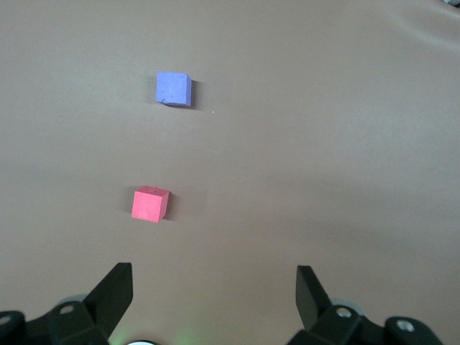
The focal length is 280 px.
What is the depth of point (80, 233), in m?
0.667
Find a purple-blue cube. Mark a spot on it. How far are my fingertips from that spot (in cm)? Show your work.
Where the fingertips would meet: pixel (214, 280), depth ≈ 16.4 cm
Purple-blue cube: pixel (173, 85), depth ≈ 55.5 cm
Ahead = object depth - fingertip depth = 55.5 - 16.4 = 39.1 cm
Right of the fingertips ≈ -10.7 cm
Down from the fingertips ≈ -24.1 cm
Total distance = √(ahead² + right² + down²) = √(39.1² + (-10.7)² + (-24.1)²) = 47.2 cm
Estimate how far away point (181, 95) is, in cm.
55.8
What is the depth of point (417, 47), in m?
0.589
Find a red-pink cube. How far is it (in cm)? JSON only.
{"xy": [151, 199], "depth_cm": 59.1}
